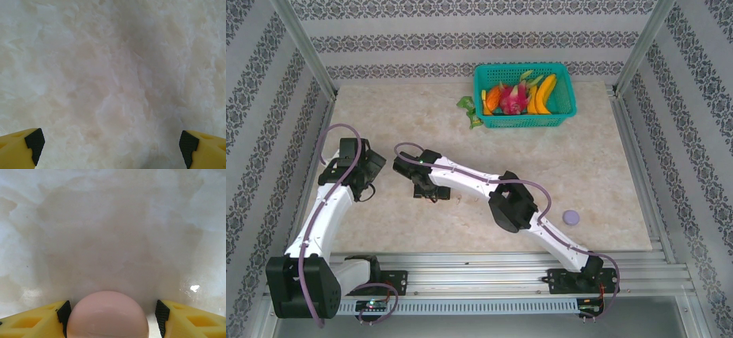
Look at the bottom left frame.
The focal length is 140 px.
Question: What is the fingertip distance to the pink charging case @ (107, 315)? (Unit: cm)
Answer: 2 cm

